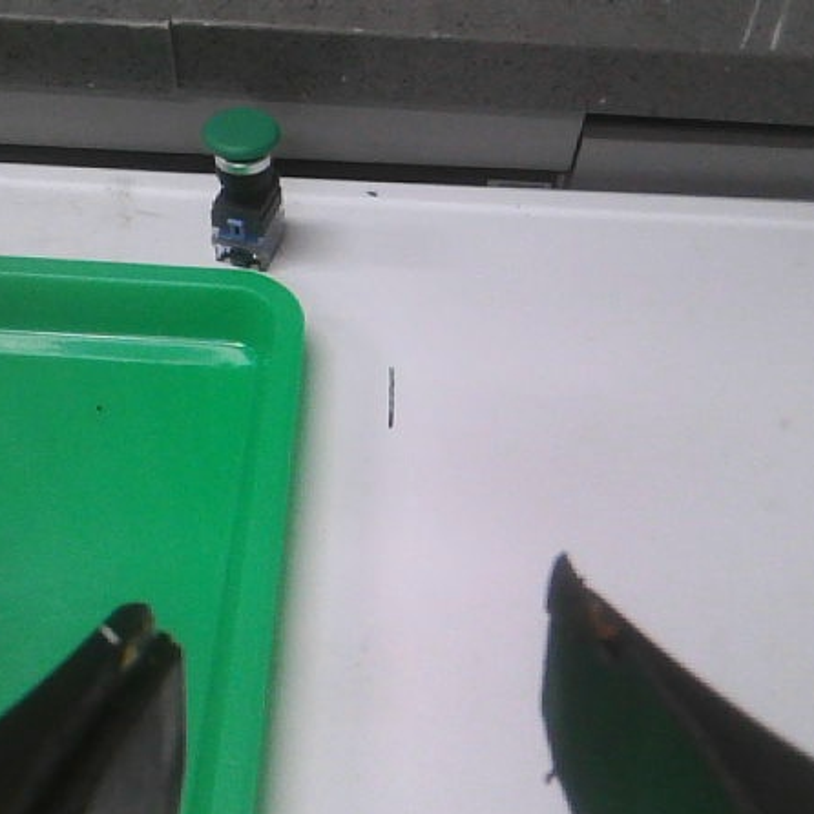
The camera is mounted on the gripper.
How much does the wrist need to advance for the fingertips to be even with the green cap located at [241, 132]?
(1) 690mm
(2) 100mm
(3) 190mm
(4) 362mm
(4) 362mm
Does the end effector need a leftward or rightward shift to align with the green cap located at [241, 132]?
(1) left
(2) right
(1) left
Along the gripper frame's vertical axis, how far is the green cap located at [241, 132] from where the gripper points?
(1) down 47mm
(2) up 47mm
(2) up 47mm
